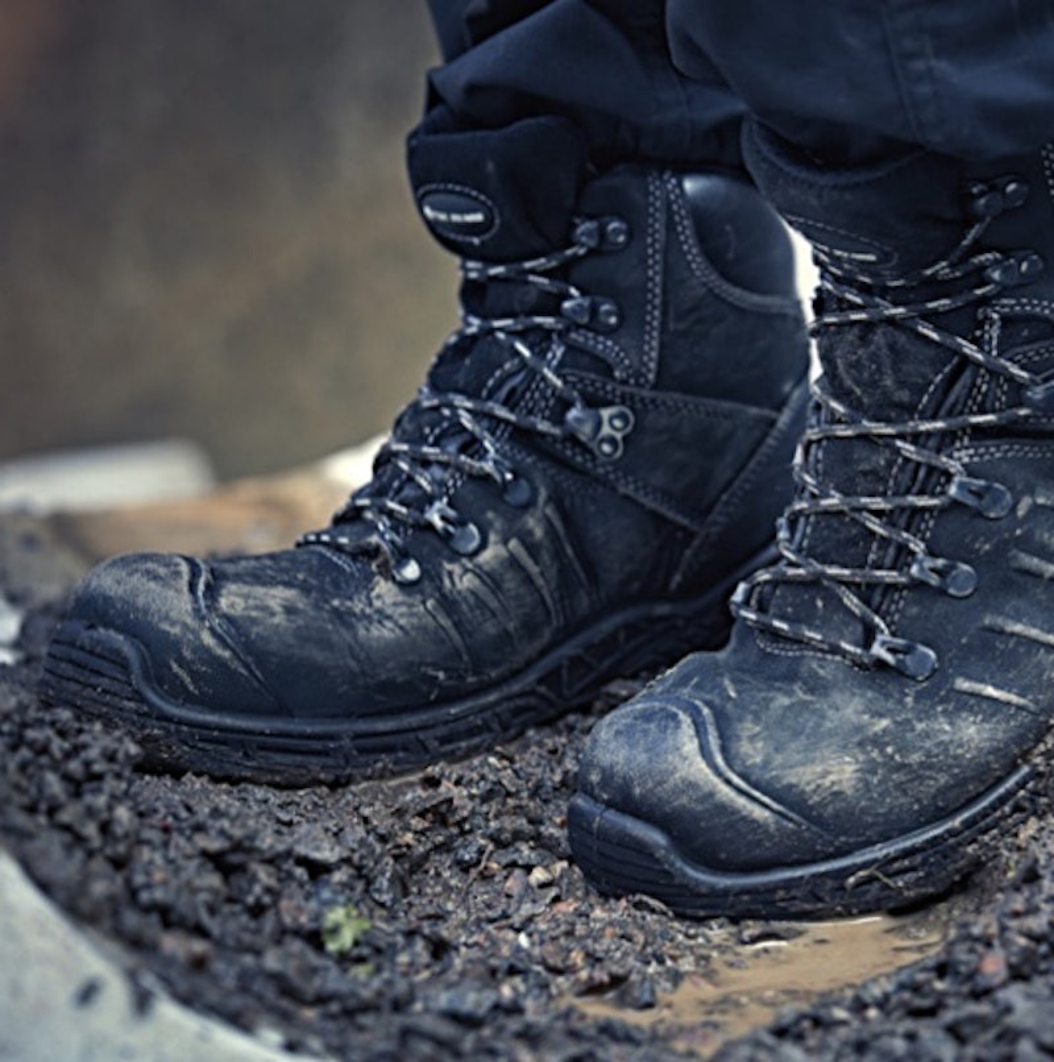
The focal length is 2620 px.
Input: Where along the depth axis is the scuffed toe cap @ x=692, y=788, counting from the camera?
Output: 0.875 m
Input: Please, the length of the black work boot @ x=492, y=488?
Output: 0.306 m
